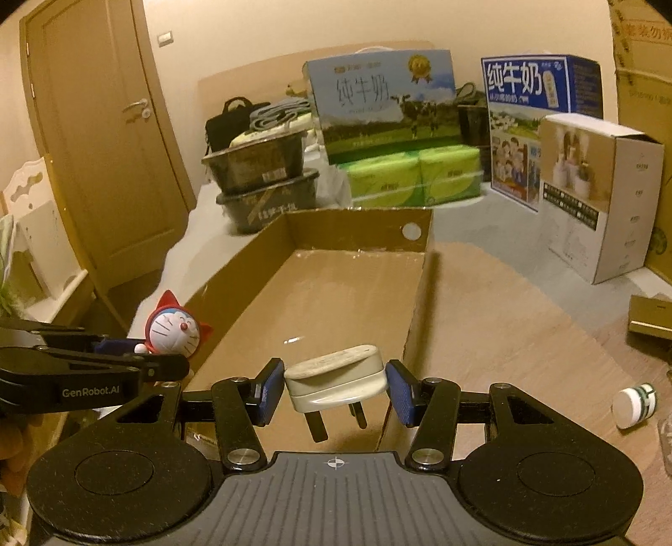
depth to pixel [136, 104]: 123.2 centimeters
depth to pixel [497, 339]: 26.7 centimeters
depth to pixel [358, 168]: 48.8 centimeters
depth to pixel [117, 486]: 3.9 centimeters
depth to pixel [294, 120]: 107.5 centimeters
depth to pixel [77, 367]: 11.5 centimeters
